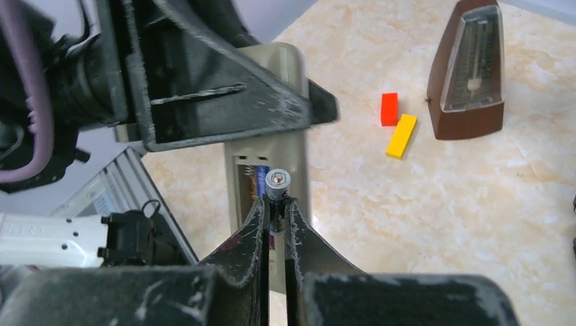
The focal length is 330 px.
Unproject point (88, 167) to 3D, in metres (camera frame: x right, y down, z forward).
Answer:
(-0.443, 0.010, 0.718)

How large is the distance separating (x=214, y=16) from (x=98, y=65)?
72mm

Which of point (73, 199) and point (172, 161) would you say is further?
point (73, 199)

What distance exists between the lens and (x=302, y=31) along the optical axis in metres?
0.72

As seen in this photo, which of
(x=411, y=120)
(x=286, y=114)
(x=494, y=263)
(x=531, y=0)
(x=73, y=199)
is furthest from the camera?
(x=73, y=199)

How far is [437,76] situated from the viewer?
463mm

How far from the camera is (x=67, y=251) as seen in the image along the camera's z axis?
0.41 m

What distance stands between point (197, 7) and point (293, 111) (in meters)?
0.10

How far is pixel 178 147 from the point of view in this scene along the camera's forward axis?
159 mm

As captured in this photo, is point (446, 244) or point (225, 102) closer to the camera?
point (225, 102)

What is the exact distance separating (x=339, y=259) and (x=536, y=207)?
46.0 centimetres

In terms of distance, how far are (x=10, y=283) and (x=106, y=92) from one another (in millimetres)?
734

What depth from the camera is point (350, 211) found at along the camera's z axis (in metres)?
0.50

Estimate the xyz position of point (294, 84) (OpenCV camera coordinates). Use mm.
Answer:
(3, -37, 153)

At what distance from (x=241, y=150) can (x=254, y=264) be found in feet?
0.32

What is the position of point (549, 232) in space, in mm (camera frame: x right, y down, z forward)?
(327, 87, 403)

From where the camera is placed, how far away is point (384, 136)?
0.54 m

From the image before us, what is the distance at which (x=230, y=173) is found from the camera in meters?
0.17

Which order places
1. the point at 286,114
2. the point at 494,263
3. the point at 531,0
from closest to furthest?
1. the point at 286,114
2. the point at 494,263
3. the point at 531,0

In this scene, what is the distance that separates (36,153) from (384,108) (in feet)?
1.52

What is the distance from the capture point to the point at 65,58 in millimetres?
201

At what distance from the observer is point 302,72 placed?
15.6 cm

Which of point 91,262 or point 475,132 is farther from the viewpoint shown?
point 475,132
